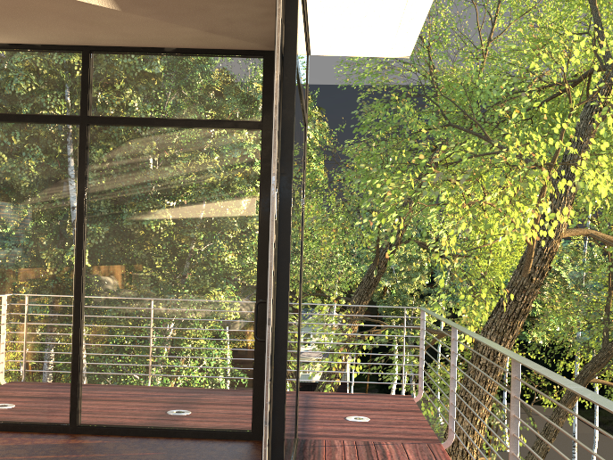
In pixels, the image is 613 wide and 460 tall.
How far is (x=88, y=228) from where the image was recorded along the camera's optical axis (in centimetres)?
506

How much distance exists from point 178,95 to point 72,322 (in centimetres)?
161

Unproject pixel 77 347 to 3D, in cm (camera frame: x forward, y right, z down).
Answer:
(502, -146, 75)

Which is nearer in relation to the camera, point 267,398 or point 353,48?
point 267,398

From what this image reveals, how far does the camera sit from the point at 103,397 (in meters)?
5.02

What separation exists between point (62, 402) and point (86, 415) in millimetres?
176

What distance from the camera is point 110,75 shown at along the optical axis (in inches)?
200

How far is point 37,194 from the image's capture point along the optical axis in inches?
200

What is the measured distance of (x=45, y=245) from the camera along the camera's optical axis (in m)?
5.06

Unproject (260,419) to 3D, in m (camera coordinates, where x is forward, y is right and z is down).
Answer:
(4.98, -0.30, 1.20)

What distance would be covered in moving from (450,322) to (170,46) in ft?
8.40

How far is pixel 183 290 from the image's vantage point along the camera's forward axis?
198 inches

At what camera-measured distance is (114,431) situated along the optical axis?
16.4 feet

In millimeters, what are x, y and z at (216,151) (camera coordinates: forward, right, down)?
(5052, -574, -503)

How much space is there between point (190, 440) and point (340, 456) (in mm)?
981

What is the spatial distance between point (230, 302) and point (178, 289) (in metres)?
0.35

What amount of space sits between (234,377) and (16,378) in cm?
140

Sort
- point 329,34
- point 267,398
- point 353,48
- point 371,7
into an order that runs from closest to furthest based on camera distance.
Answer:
point 267,398
point 371,7
point 329,34
point 353,48

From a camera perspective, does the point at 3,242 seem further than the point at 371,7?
Yes

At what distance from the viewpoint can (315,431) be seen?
5.27 meters

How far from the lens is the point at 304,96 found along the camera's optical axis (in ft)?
15.1

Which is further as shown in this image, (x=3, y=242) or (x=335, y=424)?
(x=335, y=424)

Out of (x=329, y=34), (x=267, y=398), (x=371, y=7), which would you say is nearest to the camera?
(x=267, y=398)
